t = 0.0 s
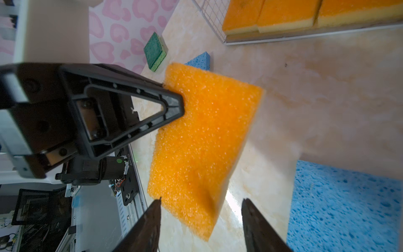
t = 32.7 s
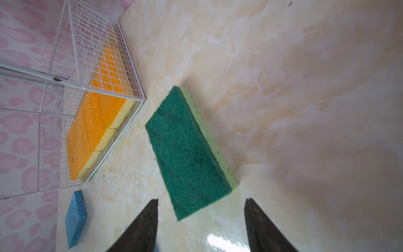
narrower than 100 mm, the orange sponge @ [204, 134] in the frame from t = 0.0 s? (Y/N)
Y

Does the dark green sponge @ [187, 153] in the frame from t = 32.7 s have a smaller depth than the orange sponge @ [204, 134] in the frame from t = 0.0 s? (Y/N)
N

